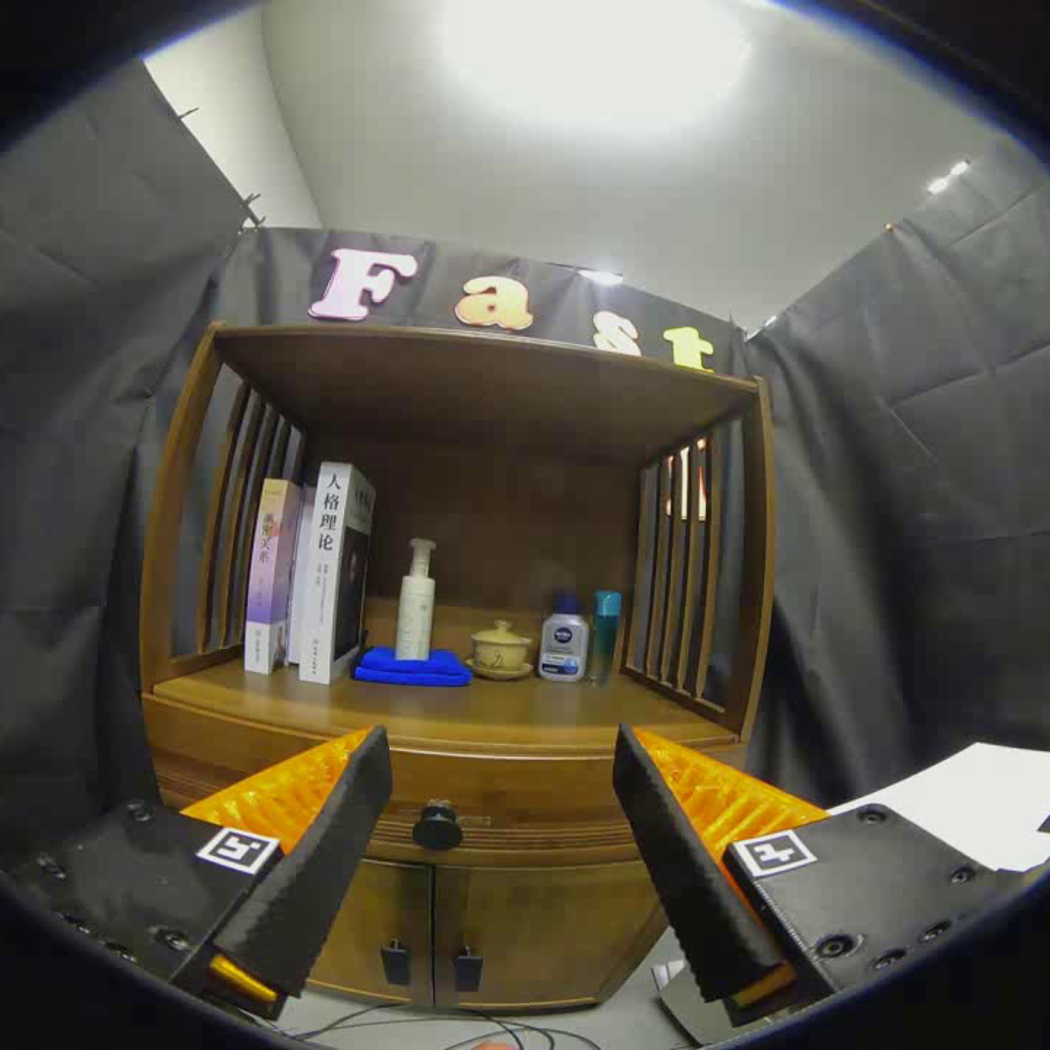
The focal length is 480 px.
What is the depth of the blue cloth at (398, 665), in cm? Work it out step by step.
True span ≈ 12.7 cm
Edge pixels: (359, 664), (469, 669)
Span in the image = √((469 − 359)² + (669 − 664)²) = 110 px
Depth = focal length × true span / span in the image = 480 × 12.7 / 110 = 55.4 cm
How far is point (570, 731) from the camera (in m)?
0.396
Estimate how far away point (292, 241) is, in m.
1.185
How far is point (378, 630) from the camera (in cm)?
67.6
